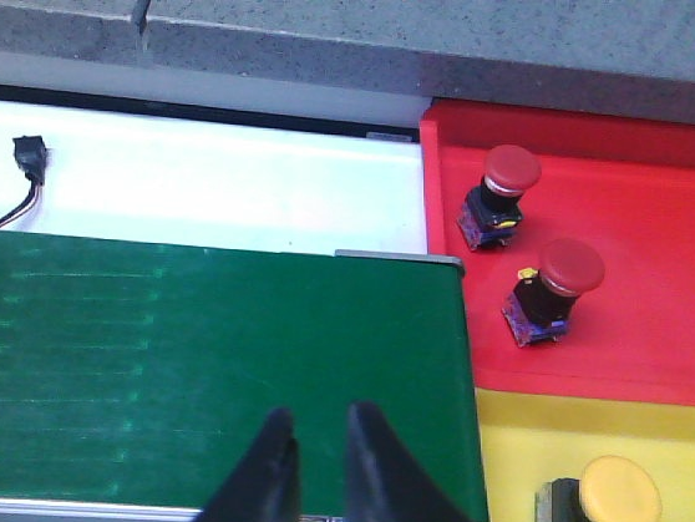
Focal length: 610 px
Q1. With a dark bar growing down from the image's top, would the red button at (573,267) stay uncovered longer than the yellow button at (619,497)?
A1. no

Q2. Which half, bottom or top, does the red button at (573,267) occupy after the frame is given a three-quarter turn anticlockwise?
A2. bottom

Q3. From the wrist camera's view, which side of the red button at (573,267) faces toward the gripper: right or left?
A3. left

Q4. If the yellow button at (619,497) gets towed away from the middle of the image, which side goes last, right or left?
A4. left

